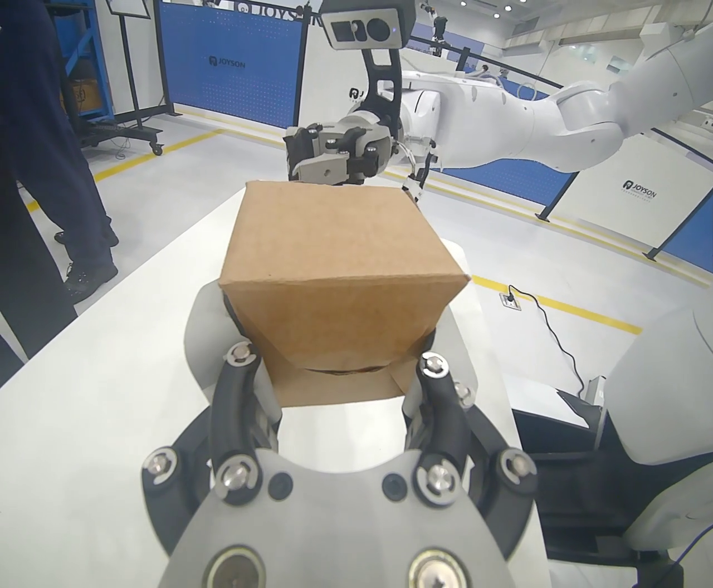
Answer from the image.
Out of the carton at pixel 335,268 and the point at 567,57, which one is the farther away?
point at 567,57
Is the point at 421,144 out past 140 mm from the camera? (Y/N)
Y.
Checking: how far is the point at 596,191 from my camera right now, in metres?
2.656
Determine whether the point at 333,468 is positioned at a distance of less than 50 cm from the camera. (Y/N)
Y.
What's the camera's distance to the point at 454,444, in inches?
2.8
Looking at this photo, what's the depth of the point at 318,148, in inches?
8.6
